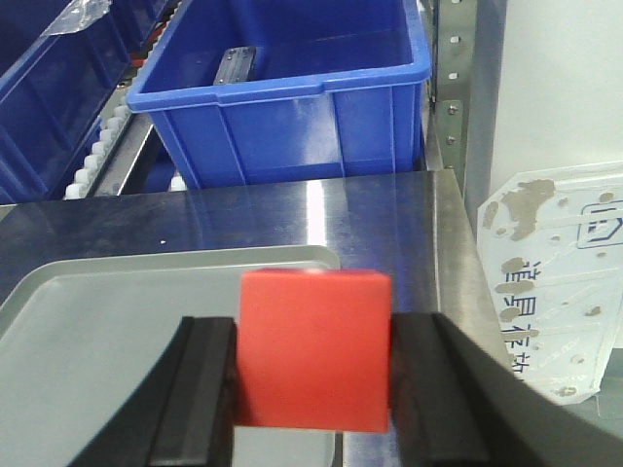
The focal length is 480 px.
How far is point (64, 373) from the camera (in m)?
0.417
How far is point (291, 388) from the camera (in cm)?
10.5
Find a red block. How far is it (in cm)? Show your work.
Position in the image: (312, 357)
Edges: (311, 429), (315, 269)
Span in pixels = sqrt((315 - 311)**2 + (429 - 269)**2) = 160 px
Actual span ~ 3.6 cm
Distance from the camera = focal length * actual span / span in pixels = 480 * 3.6 / 160 = 10.8 cm
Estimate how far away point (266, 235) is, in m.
0.535
